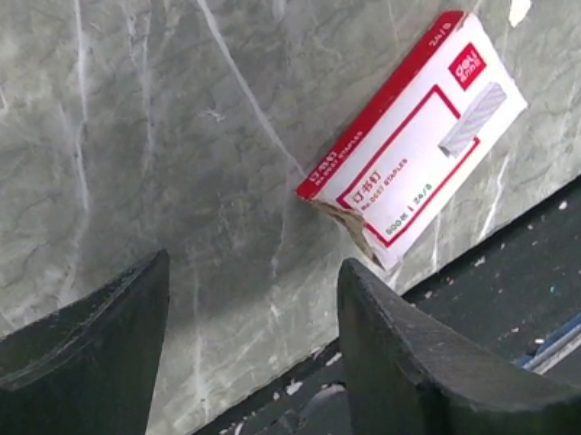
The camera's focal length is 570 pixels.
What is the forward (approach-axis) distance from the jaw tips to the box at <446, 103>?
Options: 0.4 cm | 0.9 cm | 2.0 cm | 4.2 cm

4.2 cm

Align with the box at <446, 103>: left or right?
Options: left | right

right

